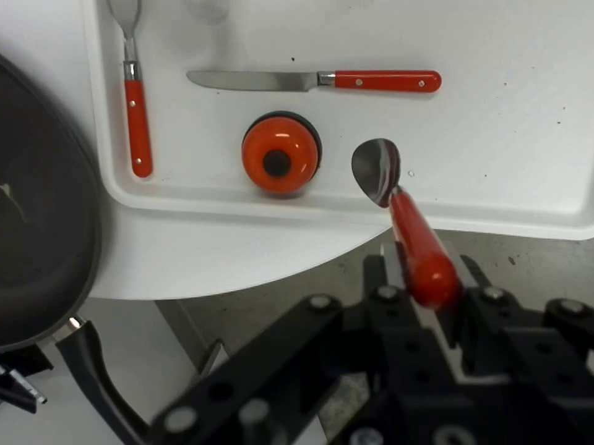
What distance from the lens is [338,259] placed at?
1.33m

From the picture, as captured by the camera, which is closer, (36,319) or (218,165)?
(218,165)

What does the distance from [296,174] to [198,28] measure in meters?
0.15

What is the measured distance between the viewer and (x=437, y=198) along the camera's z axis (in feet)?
1.34

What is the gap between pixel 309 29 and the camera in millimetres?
375

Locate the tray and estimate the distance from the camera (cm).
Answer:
(521, 135), 38.1 cm

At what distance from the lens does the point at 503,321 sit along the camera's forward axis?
11.2cm

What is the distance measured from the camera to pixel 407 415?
0.248ft

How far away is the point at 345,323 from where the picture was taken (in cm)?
12.0

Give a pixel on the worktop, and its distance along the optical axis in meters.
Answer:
[212,254], 0.459 meters

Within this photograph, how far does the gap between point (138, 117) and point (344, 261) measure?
980 mm

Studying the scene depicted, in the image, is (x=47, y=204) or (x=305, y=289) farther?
(x=305, y=289)

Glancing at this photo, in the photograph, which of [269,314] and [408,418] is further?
[269,314]

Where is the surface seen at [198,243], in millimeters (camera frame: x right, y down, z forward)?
(-97, 21, 458)

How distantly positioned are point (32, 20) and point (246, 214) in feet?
0.81

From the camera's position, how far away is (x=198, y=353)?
1463 millimetres

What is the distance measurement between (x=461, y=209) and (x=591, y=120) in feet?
0.43

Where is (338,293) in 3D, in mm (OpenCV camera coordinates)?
(127, 216, 1367)

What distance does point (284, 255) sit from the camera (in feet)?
1.47
